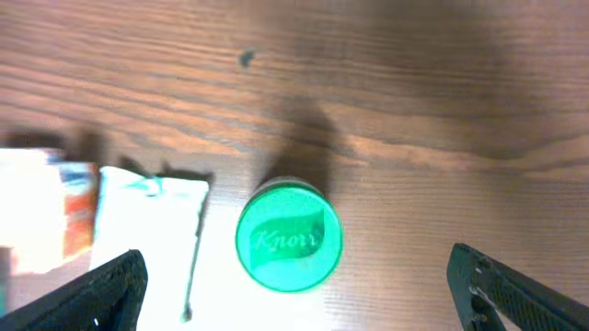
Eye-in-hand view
What's the 3D distance the green Knorr lid seen at (x=289, y=237) to the teal tissue pack seen at (x=152, y=239) (centimetres)? 12.6 cm.
Need depth of the green Knorr lid seen at (x=289, y=237) from the camera. [centimetres] 17.7 cm.
Could you estimate how far the teal tissue pack seen at (x=152, y=239) is from the camera (centimetres)? 23.7 cm.
Camera-to-spot at (x=508, y=153) range (centimetres)? 26.7 cm.
How far is the spot at (x=27, y=78) from me, looking through this camera (centimetres)? 25.1 cm.
Estimate the camera's range to the spot at (x=510, y=43). [centimetres] 26.4 cm.
Calculate the distance from the spot at (x=179, y=244) to the spot at (x=27, y=78). [centimetres] 19.2 cm.
How far does the spot at (x=508, y=153) sit from the spot at (x=358, y=87) (centimetres)? 14.9 cm.
